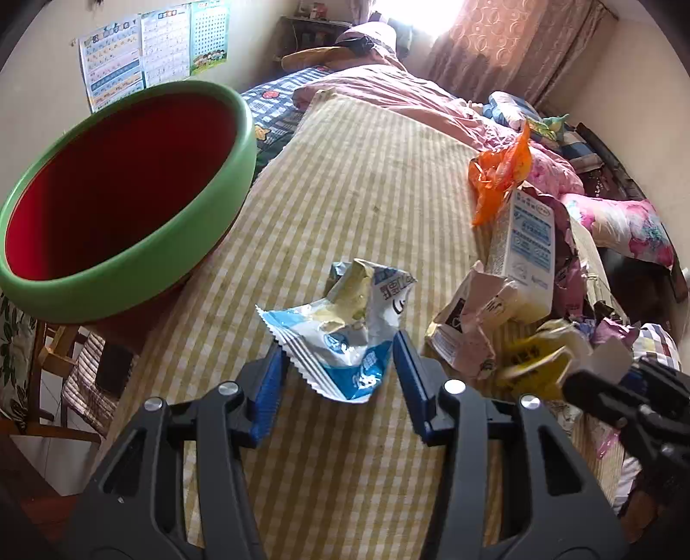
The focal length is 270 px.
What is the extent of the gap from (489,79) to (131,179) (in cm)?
290.6

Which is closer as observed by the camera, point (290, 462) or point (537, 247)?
point (290, 462)

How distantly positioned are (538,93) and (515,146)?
274.4 cm

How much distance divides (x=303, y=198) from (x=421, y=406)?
0.17 m

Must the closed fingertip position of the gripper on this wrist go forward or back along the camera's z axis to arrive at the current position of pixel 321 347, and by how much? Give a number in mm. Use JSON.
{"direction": "back", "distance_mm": 24}

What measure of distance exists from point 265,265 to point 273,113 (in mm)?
952

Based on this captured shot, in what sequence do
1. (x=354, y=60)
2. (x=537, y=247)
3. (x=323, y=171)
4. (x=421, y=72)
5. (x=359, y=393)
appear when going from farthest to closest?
(x=421, y=72) → (x=354, y=60) → (x=323, y=171) → (x=537, y=247) → (x=359, y=393)

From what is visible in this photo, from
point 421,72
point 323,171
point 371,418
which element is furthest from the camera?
point 421,72

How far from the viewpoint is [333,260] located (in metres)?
0.18

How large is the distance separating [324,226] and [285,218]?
0.03m

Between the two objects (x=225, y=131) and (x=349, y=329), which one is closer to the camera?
(x=349, y=329)

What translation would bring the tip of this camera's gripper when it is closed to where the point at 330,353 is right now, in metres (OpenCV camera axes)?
(-0.005, 0.000, -0.024)

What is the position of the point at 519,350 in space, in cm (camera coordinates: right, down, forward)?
(12.2, 5.6, 14.9)

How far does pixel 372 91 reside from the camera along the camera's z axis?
2.741 feet

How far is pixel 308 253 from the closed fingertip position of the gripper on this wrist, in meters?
0.07

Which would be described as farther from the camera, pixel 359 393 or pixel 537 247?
pixel 537 247

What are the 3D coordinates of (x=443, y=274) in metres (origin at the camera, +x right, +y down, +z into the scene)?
(0.077, 0.003, 0.196)

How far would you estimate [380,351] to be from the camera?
114 mm

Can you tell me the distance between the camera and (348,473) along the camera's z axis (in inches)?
4.36

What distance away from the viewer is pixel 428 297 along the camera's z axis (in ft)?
0.59

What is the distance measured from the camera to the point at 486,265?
0.21 m

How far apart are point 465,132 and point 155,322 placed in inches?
42.98

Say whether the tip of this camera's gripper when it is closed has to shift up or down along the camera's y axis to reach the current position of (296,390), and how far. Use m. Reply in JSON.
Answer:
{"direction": "down", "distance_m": 0.030}

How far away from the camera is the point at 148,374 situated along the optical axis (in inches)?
4.32

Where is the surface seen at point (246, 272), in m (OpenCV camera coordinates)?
(-0.061, 0.001, 0.157)

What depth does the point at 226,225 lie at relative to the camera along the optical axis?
0.477 ft

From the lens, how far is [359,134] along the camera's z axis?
0.27m
